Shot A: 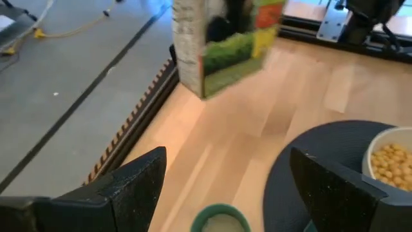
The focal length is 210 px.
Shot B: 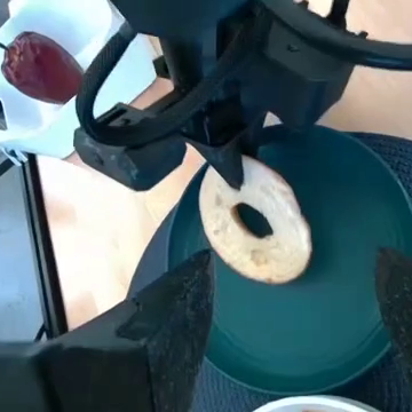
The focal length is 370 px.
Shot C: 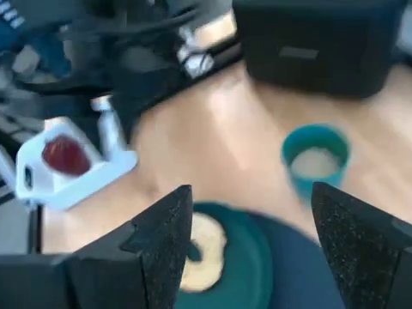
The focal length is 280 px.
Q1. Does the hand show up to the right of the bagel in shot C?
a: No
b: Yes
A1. b

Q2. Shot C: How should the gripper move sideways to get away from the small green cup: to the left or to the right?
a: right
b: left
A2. b

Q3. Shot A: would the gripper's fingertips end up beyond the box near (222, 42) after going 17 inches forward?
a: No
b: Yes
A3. b

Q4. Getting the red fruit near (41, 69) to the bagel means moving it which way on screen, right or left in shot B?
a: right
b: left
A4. a

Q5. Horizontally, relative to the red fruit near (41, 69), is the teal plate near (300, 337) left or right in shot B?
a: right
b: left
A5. a

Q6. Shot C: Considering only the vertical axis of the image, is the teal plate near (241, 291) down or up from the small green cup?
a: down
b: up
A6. a

